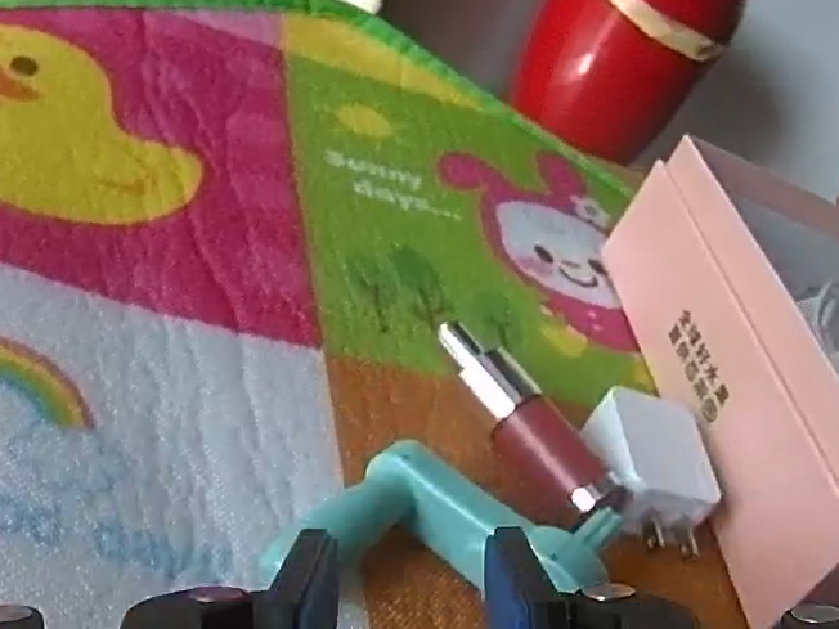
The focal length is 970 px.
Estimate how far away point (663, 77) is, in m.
1.220
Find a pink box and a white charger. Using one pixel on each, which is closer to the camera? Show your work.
Pink box: pixel (714, 250), depth ≈ 33.8 cm
White charger: pixel (650, 441), depth ≈ 28.6 cm
Depths: 28.6 < 33.8
Closer to the camera: white charger
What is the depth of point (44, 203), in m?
0.279
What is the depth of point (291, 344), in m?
0.285
